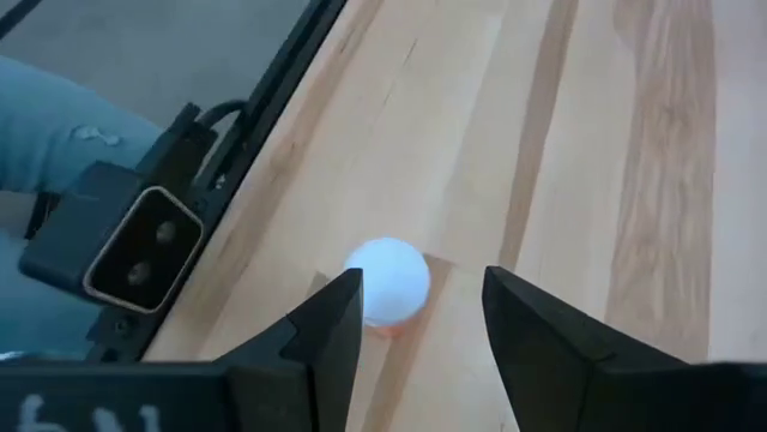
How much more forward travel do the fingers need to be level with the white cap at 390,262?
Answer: 12 mm
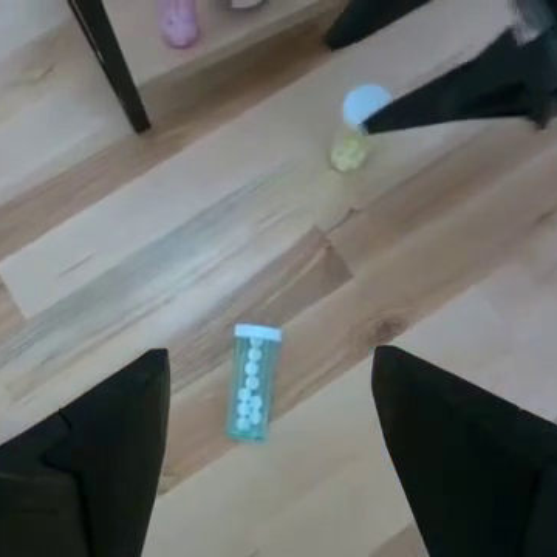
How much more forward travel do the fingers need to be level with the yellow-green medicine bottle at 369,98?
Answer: 189 mm
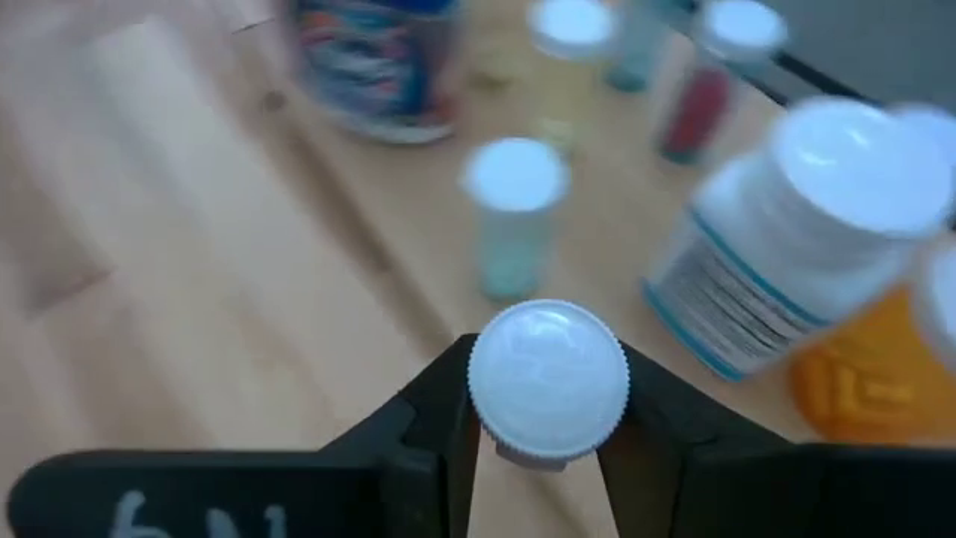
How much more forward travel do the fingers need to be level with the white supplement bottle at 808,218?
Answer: 9 mm
